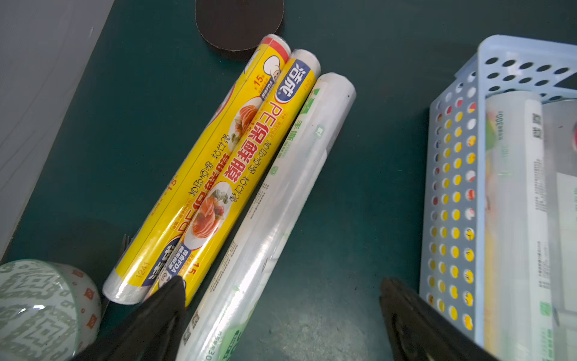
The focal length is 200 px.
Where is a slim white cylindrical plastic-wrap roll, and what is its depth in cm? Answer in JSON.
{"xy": [215, 328], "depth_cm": 17.3}
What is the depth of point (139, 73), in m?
0.278
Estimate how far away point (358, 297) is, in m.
0.213
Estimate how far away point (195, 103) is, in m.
0.265
